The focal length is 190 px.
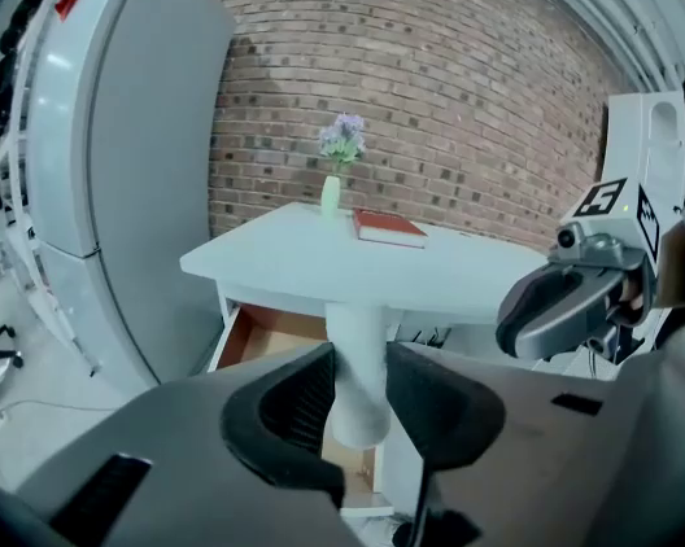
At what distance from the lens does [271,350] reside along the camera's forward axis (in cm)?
43.6

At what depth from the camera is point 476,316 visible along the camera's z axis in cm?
28.7

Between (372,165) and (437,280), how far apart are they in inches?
24.37

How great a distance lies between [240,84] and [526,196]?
1.504 meters

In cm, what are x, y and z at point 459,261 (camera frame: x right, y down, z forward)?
(29.9, -2.6, 44.8)

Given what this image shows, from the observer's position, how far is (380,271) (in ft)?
1.103

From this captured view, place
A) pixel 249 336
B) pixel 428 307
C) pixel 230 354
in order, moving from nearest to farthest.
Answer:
pixel 428 307 → pixel 230 354 → pixel 249 336

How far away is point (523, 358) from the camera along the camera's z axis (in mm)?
91

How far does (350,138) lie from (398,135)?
0.293 metres

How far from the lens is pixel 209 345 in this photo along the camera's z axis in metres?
1.025

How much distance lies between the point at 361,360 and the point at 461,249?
586 mm

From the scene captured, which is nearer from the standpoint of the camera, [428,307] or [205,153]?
[428,307]

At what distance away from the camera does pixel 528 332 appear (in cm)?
9.2

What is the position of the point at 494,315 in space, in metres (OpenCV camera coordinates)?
(0.258, 0.079, 0.279)

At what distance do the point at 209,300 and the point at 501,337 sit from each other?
1.215m

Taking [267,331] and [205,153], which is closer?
[267,331]

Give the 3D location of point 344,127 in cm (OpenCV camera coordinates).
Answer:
(-0.1, -44.3, 50.0)

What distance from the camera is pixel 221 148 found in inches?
27.89

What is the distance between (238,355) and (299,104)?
0.894m

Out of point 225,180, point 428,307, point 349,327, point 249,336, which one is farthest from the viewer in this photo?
point 225,180

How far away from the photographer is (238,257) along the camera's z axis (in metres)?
0.299

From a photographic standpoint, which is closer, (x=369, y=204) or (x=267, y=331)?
(x=267, y=331)

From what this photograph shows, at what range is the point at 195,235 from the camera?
0.755m
